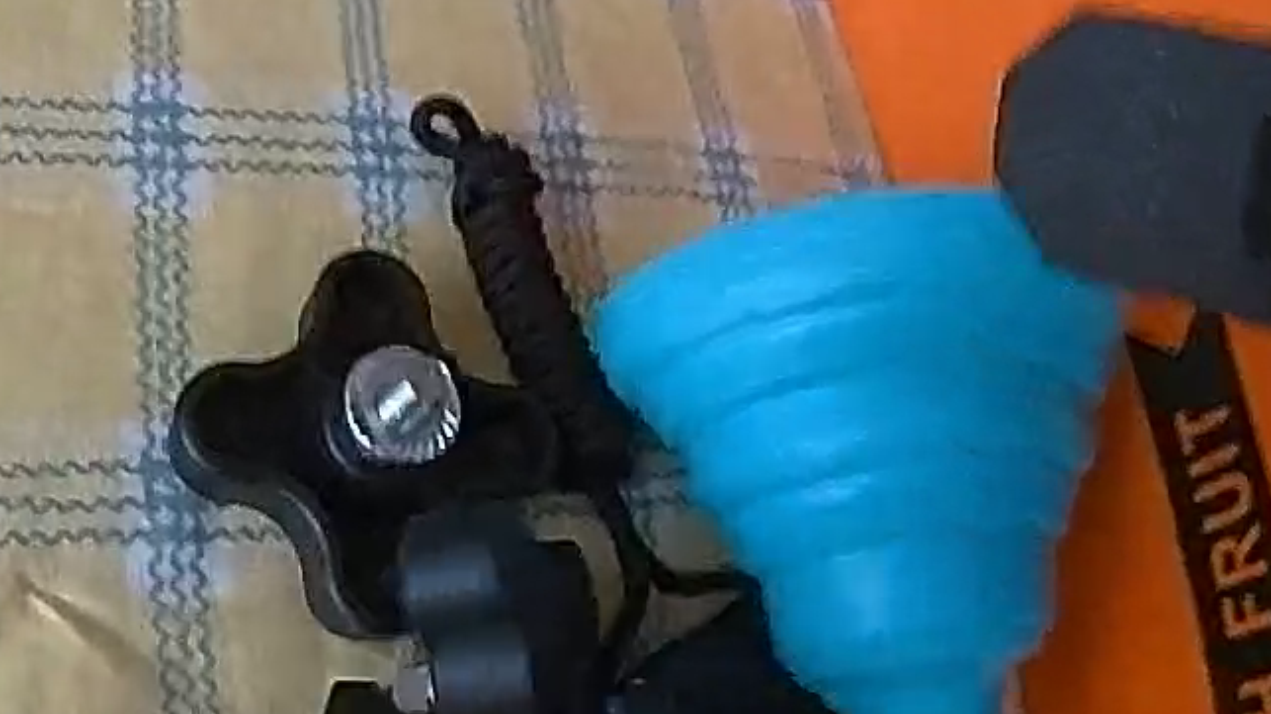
Question: Check this for me: is the screw wider than 2.5 cm?
a) No b) Yes
Answer: a

Question: Keeping the screw where it is, which way must the blue ribbed funnel be moved to reach it, right or left?
a) left b) right
Answer: a

